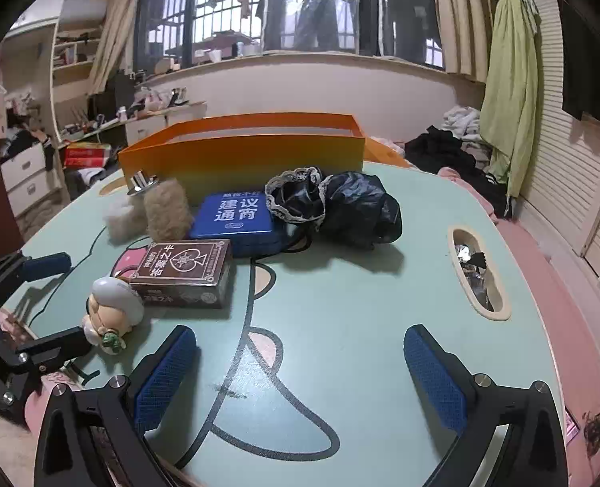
What's the extra depth of point (x=397, y=83) beyond point (x=312, y=243) (millimeters)? Number only.
947
Estimate the distance that separates point (x=312, y=243) and point (x=444, y=286). Use millimeters. Number only.
98
How much farther from the viewer is point (x=408, y=138) than point (x=203, y=218) (millimeters)? Number only.
1116
Could you estimate how far point (x=156, y=225) is from the camera (millimeters)? Number only.
151
Give the 3D distance separating point (x=156, y=225) and point (x=424, y=283). Use millimeters. Number only.
185
Along the viewing direction, how far away is point (x=444, y=286) (millimeters)? Number only.
142
Is point (x=424, y=283) less than 80 mm out from the lens? (yes/no)
no
